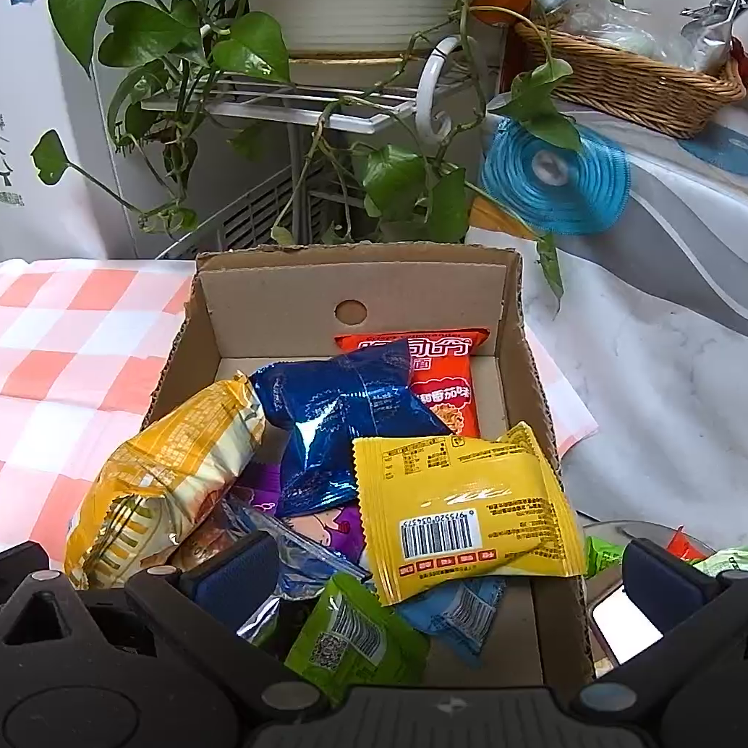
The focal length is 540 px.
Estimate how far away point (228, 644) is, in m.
0.066
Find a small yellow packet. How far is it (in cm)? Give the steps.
Pixel: (448, 506)
Edge pixels: (363, 523), (561, 492)
Size in pixels = √((561 - 363)² + (523 - 492)²) = 200 px
Physical size ≈ 7.8 cm
Depth = focal length × physical size / size in pixels = 540 × 7.8 / 200 = 21.1 cm
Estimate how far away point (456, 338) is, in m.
0.302
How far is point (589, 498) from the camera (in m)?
0.553
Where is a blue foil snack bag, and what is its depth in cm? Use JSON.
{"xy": [335, 401], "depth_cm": 22.1}
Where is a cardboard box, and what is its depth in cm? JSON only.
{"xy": [275, 303], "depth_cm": 30.9}
